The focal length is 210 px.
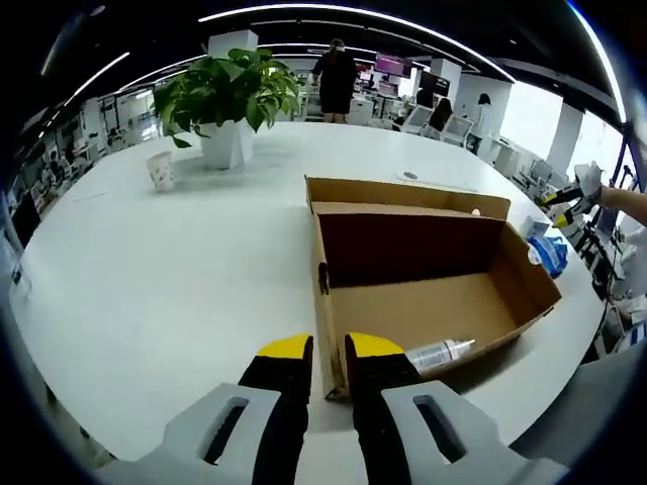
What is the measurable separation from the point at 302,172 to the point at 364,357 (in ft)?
1.48

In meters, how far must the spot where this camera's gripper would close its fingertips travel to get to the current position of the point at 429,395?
0.08

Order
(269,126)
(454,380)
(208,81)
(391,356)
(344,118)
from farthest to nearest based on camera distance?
(344,118) > (269,126) > (208,81) > (454,380) > (391,356)

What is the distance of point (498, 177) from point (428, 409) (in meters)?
1.07

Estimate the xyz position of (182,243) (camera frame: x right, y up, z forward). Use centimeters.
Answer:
(-23.3, -0.5, 27.7)

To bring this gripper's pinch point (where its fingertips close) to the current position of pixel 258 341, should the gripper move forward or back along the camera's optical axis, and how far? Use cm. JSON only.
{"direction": "forward", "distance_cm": 6.6}

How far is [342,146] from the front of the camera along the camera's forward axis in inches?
25.73

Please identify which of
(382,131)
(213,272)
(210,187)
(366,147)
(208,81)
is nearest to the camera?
(213,272)

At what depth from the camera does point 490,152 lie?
3358 mm

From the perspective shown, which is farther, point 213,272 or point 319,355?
point 213,272

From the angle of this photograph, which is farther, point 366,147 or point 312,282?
point 366,147

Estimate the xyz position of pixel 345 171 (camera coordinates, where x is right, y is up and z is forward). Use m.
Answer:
(0.034, 0.167, 0.499)

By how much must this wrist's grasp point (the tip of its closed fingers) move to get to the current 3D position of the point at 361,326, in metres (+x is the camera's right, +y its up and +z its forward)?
(0.035, -0.042, 0.088)

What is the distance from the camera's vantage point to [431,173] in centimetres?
57.1

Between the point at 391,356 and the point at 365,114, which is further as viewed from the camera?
the point at 365,114

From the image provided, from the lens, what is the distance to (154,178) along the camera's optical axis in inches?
13.84

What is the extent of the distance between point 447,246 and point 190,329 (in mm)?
330

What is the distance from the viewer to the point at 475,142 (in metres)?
2.71

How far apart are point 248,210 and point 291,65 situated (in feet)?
21.76

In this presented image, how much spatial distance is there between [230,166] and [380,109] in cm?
334.1

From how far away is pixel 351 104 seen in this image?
2645mm

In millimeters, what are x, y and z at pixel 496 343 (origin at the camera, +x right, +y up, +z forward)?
(138, -86, 122)

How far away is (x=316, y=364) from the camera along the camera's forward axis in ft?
0.59

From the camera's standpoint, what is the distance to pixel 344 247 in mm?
227

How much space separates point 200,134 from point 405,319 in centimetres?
50.7

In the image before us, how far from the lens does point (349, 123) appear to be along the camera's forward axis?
283.0cm

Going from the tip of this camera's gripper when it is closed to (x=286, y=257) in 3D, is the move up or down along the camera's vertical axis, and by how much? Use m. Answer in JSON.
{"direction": "up", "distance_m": 0.028}
